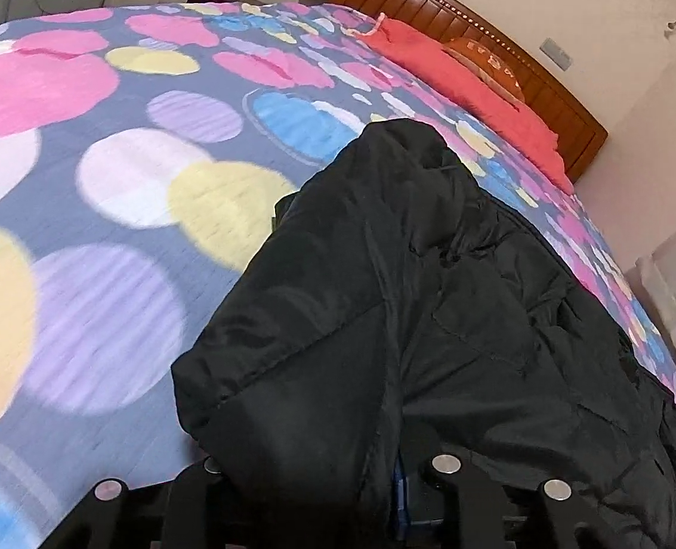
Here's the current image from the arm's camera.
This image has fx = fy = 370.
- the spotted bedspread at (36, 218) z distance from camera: 0.131 meters.
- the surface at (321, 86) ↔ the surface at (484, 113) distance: 0.856 meters.
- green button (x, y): Green button not visible.
